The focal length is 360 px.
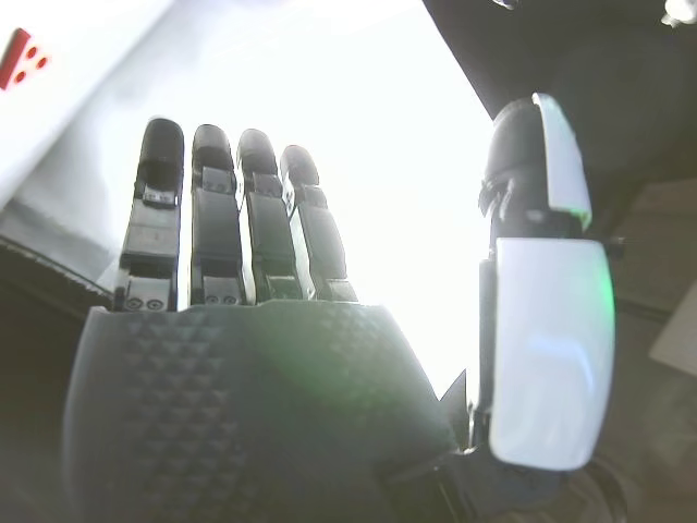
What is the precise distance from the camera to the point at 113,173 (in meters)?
0.478

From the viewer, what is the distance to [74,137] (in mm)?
451

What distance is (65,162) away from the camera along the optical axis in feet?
1.501

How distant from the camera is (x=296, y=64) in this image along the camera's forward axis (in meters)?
0.497

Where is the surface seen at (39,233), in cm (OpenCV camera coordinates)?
(-43.1, -7.3, 47.5)

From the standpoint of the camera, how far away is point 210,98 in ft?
1.576

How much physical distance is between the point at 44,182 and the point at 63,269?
118 mm

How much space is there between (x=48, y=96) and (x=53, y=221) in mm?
194

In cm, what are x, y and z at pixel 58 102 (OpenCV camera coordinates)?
(-32.3, -19.8, 37.5)

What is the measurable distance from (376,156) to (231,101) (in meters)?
0.220

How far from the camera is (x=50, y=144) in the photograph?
43.4 cm

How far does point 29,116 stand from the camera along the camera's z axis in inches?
13.45

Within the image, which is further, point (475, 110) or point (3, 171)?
point (475, 110)

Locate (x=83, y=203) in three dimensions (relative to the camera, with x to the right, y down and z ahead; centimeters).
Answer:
(-37.3, -11.4, 47.9)

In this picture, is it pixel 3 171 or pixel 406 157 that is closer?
pixel 3 171

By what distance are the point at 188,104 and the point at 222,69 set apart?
6.4 cm

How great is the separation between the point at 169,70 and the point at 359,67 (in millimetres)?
256

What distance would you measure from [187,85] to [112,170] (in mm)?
151

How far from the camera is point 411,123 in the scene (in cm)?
56.2

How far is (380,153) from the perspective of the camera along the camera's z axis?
56.7 cm
